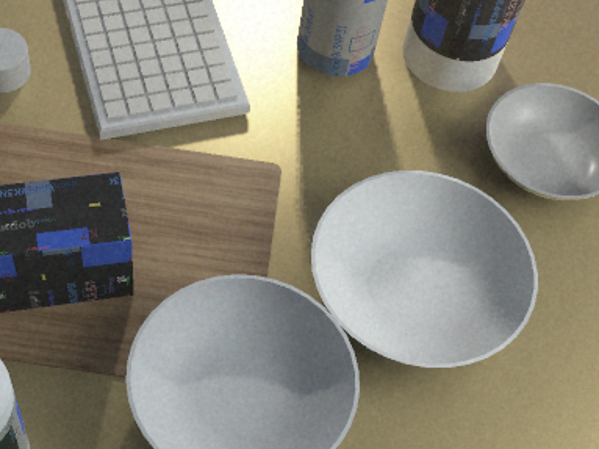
1. Camera-wise, the box located at column 32, row 244 or the cylinder located at column 0, row 60, which is closer?
The box
2. Answer this for the image: pixel column 52, row 427 closer to the camera than pixel column 566, row 122?
Yes
3. Please tell me the depth of pixel column 537, row 160 as seen from the camera. I need it in cm. No need to be exact.
Approximately 91 centimeters
4. Less than 40 centimeters from the camera: is that where pixel column 14, row 288 is?
No
5. Give the depth of pixel column 74, row 91 relative to the camera. I need it in cm. No need to be exact.
Approximately 90 centimeters
6. Find out if pixel column 329, row 230 is farther than 30 centimeters from the camera
Yes
7. Tell me the distance from the camera to pixel column 466, row 404. I need it in cm. No need to be exact.
Approximately 78 centimeters
